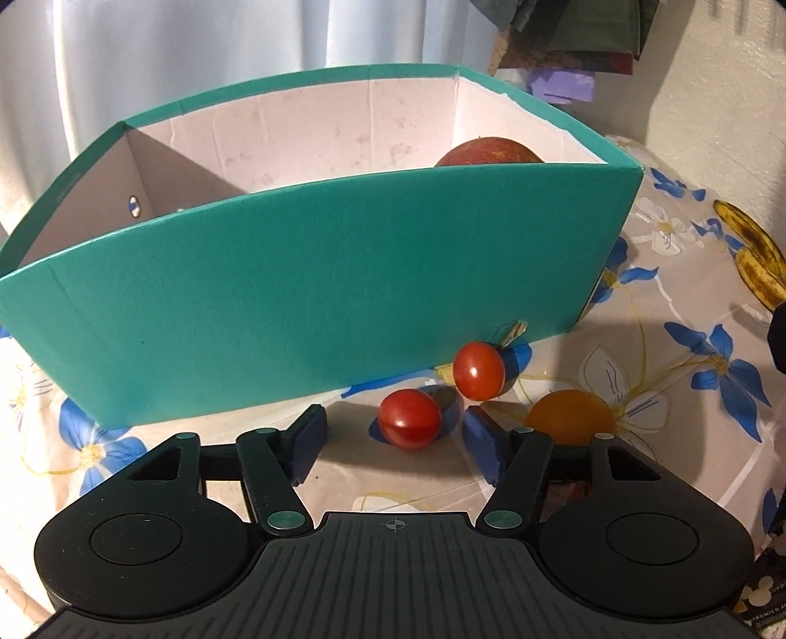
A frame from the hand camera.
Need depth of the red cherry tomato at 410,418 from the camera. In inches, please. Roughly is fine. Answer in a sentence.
Seen from the camera, the red cherry tomato at 410,418 lies at a depth of 6 in.

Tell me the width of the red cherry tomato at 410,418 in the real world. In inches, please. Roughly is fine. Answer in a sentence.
The red cherry tomato at 410,418 has a width of 1 in.

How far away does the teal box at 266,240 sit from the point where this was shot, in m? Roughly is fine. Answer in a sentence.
The estimated depth of the teal box at 266,240 from the camera is 0.10 m.

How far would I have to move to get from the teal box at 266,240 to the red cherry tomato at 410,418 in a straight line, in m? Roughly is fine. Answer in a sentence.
The 3D distance between the teal box at 266,240 and the red cherry tomato at 410,418 comes to 0.09 m.

